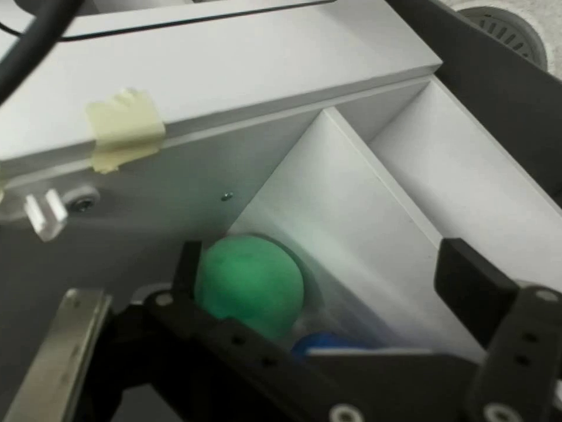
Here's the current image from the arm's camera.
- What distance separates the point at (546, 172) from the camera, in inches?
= 13.2
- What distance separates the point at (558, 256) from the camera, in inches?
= 10.9
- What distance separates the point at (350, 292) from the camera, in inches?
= 9.3
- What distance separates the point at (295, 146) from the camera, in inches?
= 9.2
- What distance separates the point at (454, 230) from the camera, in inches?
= 12.3
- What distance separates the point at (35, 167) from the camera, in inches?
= 4.7
